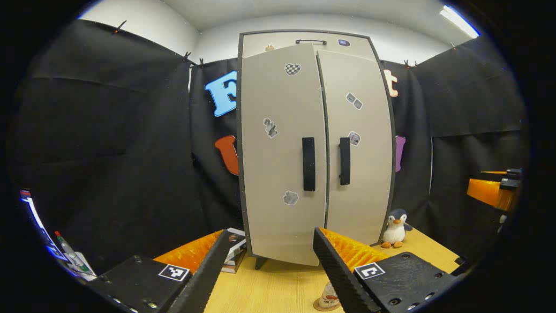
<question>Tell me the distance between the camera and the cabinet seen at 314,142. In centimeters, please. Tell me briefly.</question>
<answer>42.1 centimetres or so.</answer>
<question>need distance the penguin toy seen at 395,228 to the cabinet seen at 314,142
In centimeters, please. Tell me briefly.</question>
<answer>Somewhere around 64.7 centimetres.</answer>
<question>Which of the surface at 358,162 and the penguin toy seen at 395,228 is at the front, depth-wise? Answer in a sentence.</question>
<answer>That would be the surface at 358,162.</answer>
